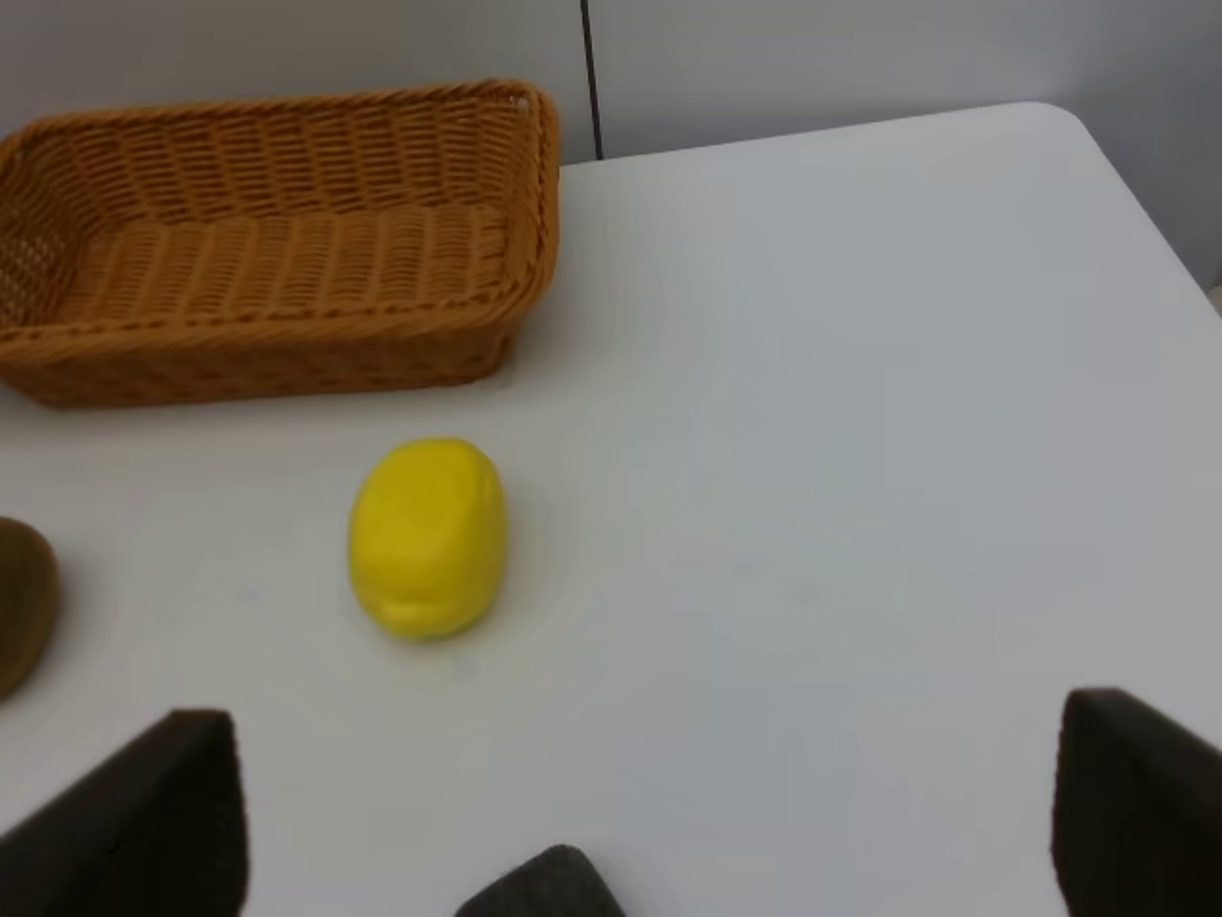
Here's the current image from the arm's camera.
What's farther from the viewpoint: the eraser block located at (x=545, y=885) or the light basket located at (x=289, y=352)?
The light basket
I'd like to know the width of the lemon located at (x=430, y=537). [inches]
Around 2.4 inches
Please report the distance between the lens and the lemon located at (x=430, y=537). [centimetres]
Around 41.9 centimetres
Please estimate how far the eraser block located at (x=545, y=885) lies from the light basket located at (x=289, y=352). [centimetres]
Around 26.5 centimetres
